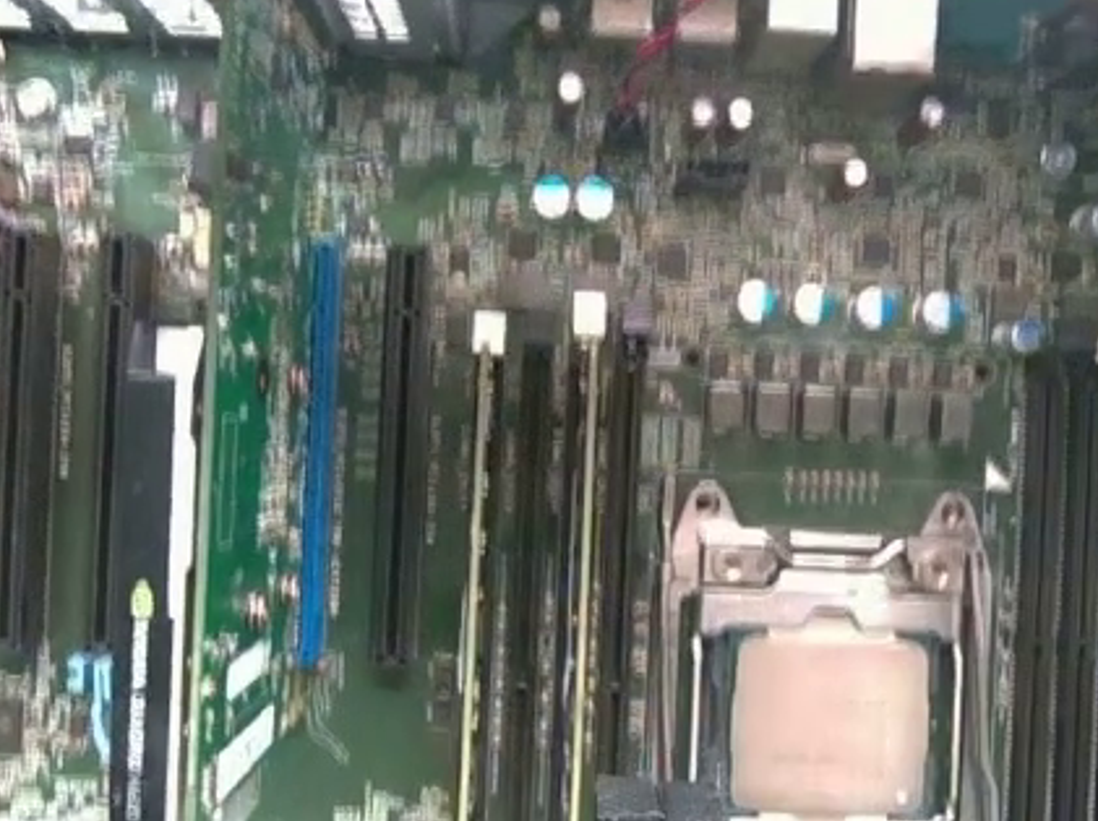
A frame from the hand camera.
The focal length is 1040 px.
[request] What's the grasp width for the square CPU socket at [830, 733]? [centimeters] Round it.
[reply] 4 cm
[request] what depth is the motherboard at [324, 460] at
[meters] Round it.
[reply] 0.22 m
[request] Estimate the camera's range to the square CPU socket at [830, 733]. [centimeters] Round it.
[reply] 23 cm
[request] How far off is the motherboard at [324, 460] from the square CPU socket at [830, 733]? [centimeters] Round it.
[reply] 12 cm
